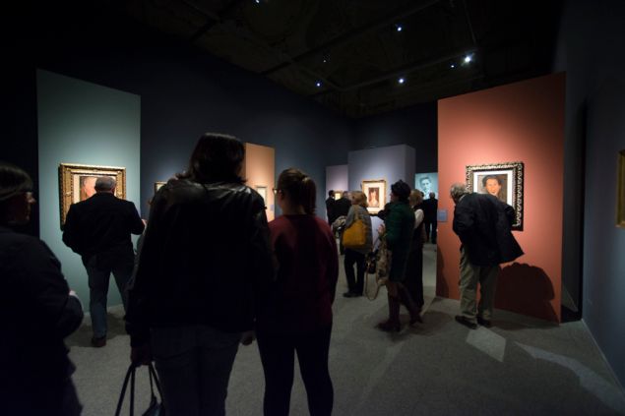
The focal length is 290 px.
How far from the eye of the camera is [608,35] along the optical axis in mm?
3195

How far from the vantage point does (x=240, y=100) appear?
28.3 feet

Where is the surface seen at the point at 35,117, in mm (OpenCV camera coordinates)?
(-4568, -1495, 4723)

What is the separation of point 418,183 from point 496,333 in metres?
8.49

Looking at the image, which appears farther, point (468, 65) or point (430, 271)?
point (468, 65)

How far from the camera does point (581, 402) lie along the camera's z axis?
98.3 inches

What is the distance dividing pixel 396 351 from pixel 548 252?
9.49 feet

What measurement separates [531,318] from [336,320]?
293 centimetres

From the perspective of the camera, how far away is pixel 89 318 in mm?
4355

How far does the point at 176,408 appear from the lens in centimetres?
131

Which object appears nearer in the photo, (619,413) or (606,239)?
(619,413)

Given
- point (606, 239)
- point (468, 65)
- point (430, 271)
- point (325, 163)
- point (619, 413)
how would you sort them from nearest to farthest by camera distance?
1. point (619, 413)
2. point (606, 239)
3. point (430, 271)
4. point (468, 65)
5. point (325, 163)

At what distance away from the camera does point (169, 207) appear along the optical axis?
1.25 meters

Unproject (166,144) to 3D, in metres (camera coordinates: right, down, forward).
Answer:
(-3.47, -1.52, 6.80)

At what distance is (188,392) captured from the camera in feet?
4.31

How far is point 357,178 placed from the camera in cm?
912

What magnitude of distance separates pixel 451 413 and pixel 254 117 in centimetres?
861

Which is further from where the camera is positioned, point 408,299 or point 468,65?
point 468,65

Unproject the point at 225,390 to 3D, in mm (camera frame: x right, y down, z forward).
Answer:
(-435, 920, 1437)

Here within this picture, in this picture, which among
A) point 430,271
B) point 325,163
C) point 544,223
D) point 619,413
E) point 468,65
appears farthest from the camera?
point 325,163

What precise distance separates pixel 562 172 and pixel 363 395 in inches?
164

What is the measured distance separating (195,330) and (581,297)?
18.3 ft

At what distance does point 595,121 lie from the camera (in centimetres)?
368
